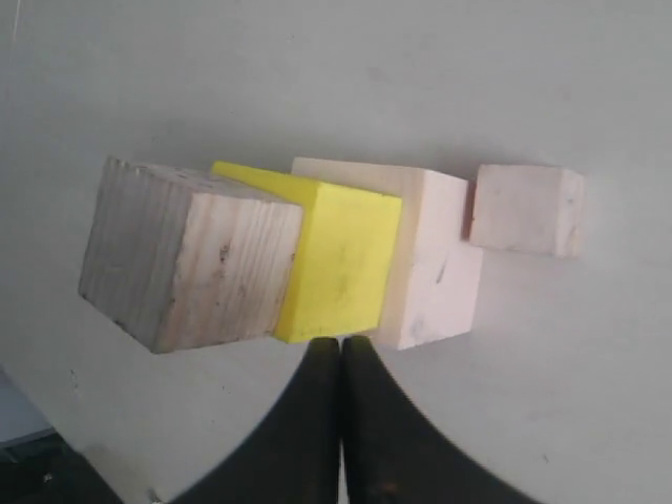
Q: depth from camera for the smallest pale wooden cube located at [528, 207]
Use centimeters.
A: 23.2 cm
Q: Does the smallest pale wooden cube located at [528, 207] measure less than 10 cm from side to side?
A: yes
